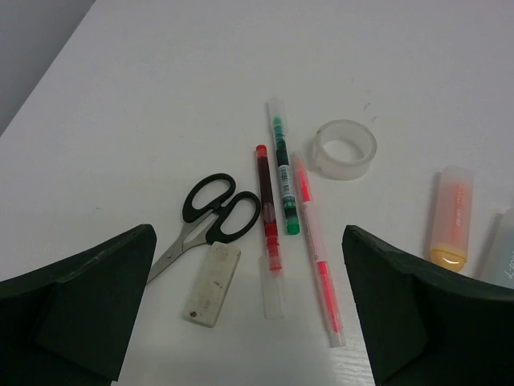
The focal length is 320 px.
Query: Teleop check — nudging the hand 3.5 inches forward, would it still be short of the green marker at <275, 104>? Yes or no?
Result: Yes
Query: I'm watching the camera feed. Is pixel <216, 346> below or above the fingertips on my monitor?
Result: Below
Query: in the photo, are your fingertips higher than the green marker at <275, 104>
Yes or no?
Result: No
